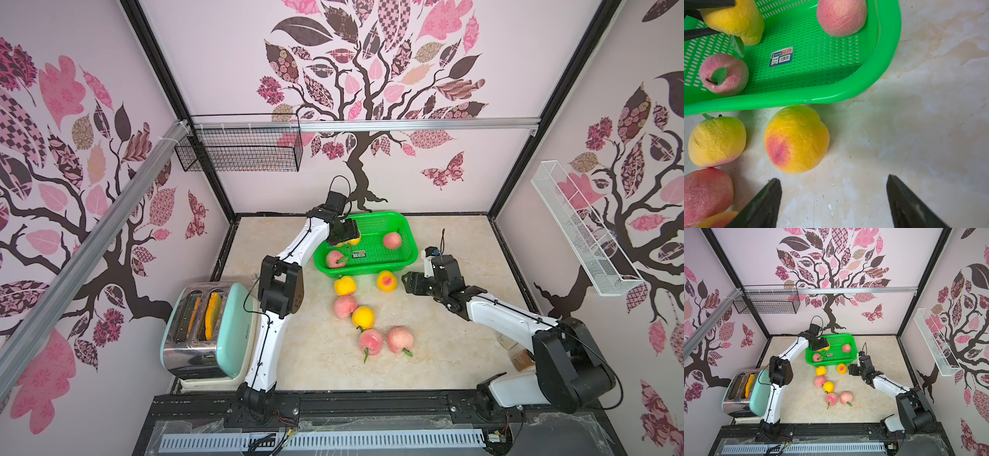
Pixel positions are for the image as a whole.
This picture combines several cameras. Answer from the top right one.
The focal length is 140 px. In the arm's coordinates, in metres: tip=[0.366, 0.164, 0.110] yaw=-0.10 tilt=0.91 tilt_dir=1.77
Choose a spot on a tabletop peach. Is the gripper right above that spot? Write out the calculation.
Tabletop peach: pixel (796, 139)
Going straight down, the gripper lands at: (861, 178)
Offset right in the picture ≈ -0.055 m
Offset up in the picture ≈ 0.037 m
Picture right, in the arm's axes = (cos(yaw), sin(yaw)) = (cos(-0.10), sin(-0.10)) = (0.995, -0.100)
Picture up, in the arm's axes = (-sin(yaw), cos(yaw)) = (0.100, 0.995)
Move = offset right × picture right + offset up × picture up = -0.055 × (0.995, -0.100) + 0.037 × (0.100, 0.995) = (-0.051, 0.042) m
Goal = tip + move = (0.366, 0.164) + (-0.051, 0.042) = (0.315, 0.206) m
Length of the move = √((-0.051)² + 0.042²) = 0.066 m
Lined up (within 0.02 m)? 0.066 ≥ 0.02, so no
